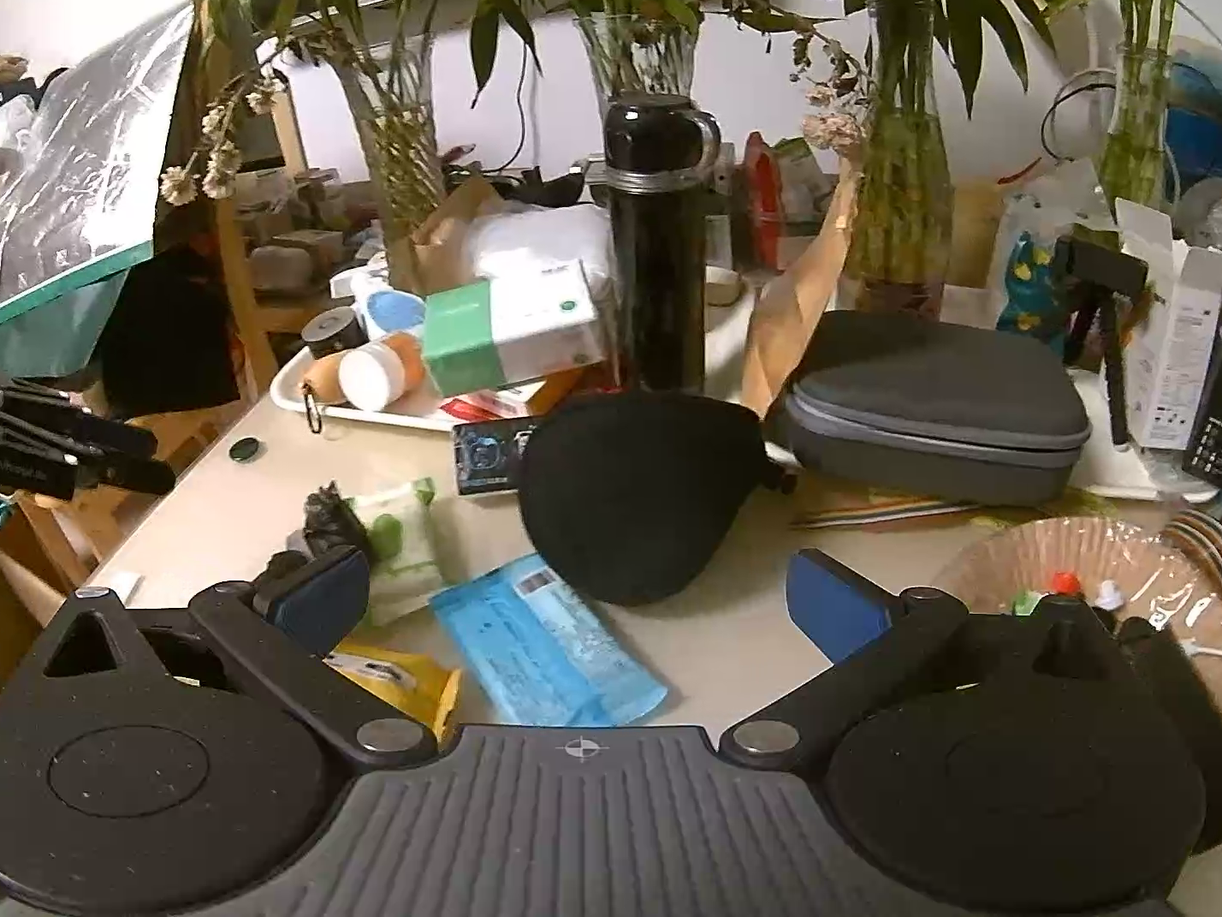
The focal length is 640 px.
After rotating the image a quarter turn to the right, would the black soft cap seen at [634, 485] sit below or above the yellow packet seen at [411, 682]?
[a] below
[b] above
[a] below
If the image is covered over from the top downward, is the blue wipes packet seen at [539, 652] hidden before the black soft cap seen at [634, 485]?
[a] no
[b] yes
[a] no
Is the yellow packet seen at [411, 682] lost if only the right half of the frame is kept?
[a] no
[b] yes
[b] yes
